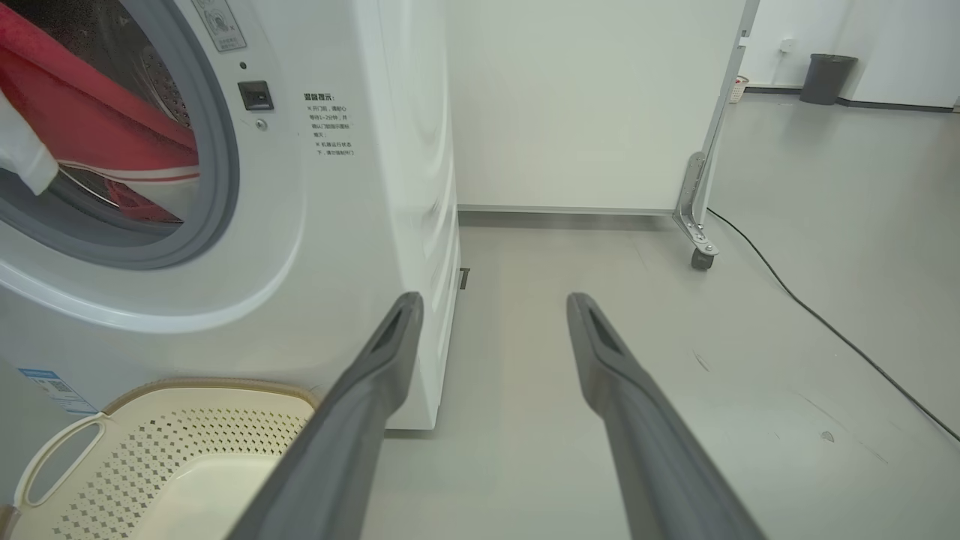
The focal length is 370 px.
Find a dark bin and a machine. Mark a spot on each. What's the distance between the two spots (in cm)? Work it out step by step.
Dark bin: pixel (825, 75), depth ≈ 204.3 cm
Machine: pixel (360, 225), depth ≈ 31.7 cm
Offset in the image plane ≈ 245.8 cm
Depth offset = 204.3 - 31.7 = 172.6 cm
Distance = sqrt(offset in the image plane^2 + depth offset^2) = sqrt(245.8^2 + 172.6^2) = 300.3 cm
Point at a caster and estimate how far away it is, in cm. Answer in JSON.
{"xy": [697, 255], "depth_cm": 85.2}
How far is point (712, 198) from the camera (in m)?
1.176
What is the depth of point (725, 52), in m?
0.699
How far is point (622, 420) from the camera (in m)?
0.078
